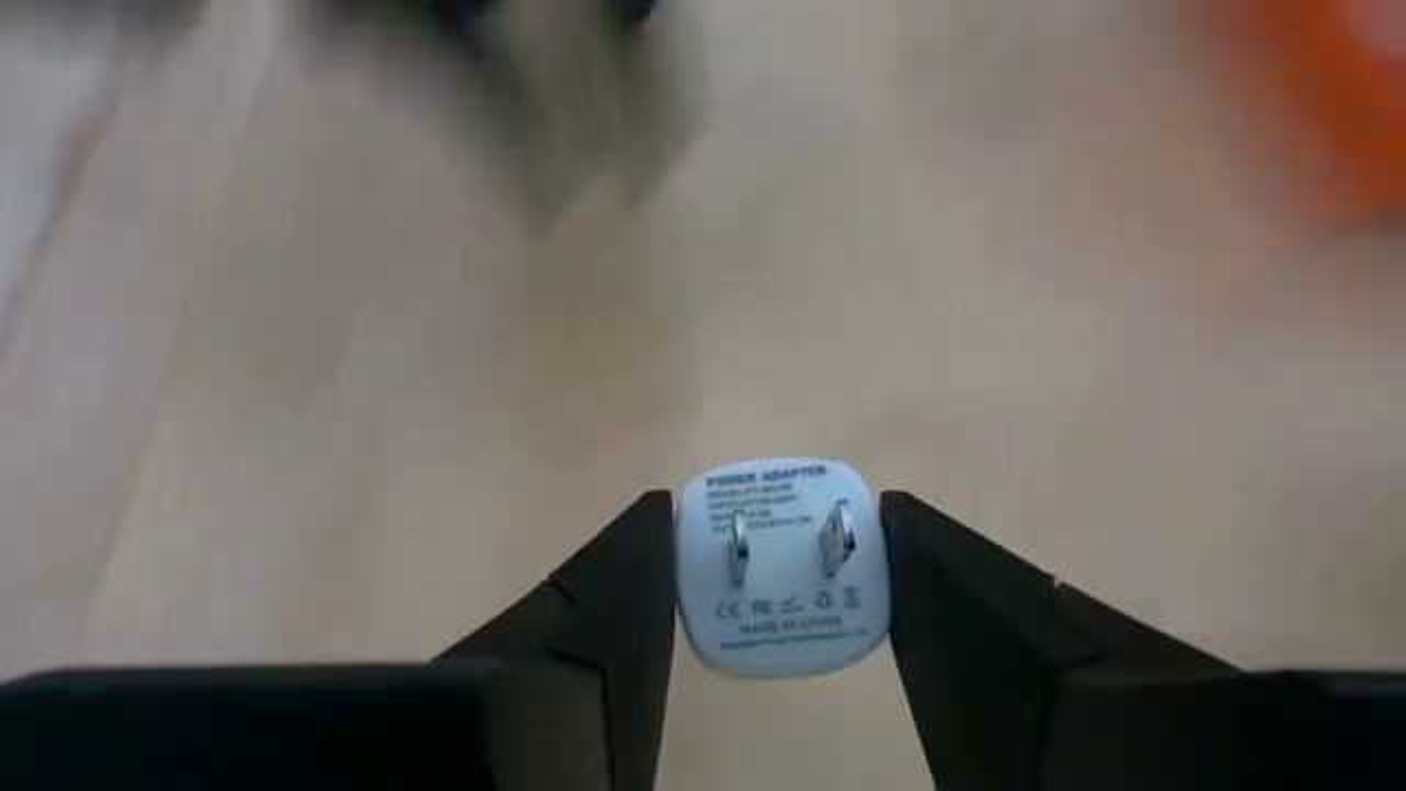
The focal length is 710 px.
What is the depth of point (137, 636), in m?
0.16
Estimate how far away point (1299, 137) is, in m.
0.23
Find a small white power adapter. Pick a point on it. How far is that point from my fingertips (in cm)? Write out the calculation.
Where the fingertips would meet: at (774, 519), depth ≈ 10.9 cm
Small white power adapter: at (778, 530), depth ≈ 9.4 cm
Forward = object depth − fingertip depth = 9.4 − 10.9 = -1.5 cm
Right of the fingertips ≈ -0.1 cm
Down from the fingertips ≈ -0.1 cm
Total distance = √(forward² + right² + down²) = √((-1.5)² + (-0.1)² + (-0.1)²) = 1.5 cm
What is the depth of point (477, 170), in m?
0.22
